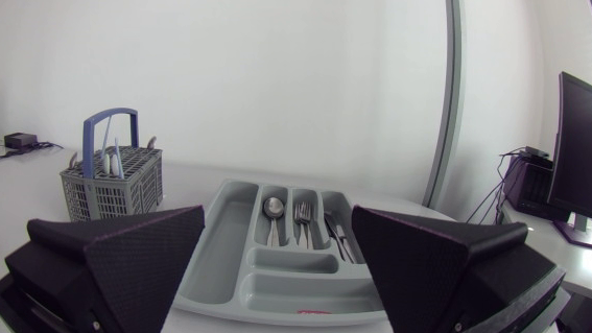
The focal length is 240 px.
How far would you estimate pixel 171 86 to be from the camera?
0.695m

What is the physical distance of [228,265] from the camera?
0.331 metres

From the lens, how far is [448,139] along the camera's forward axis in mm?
609

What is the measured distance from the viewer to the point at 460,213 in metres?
0.994

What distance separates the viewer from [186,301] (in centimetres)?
21.3

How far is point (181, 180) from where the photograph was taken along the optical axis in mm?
636

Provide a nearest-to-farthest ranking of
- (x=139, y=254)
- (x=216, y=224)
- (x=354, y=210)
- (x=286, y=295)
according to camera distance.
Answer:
(x=139, y=254) < (x=354, y=210) < (x=286, y=295) < (x=216, y=224)

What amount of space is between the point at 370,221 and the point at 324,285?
23.9 cm

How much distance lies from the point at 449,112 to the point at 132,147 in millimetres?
863

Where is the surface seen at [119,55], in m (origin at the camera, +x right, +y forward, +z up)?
(-0.650, 0.627, 0.402)

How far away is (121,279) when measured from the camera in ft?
0.141

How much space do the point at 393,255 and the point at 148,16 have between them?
956mm

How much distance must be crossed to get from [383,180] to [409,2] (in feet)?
2.407

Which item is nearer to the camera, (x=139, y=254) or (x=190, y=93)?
(x=139, y=254)

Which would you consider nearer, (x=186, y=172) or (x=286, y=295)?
(x=286, y=295)

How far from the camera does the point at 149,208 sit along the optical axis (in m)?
0.394

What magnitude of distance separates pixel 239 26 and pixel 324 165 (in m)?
0.564

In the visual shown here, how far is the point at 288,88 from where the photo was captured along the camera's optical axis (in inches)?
29.58

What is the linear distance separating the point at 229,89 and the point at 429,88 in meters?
0.768

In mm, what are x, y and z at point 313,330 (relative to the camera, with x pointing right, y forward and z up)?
(25, 238, -199)

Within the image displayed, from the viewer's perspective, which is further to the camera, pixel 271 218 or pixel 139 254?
pixel 271 218

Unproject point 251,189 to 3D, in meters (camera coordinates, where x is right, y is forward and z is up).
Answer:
(-0.102, 0.537, -0.053)

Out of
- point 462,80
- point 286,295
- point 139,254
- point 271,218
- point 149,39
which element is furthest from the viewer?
point 149,39
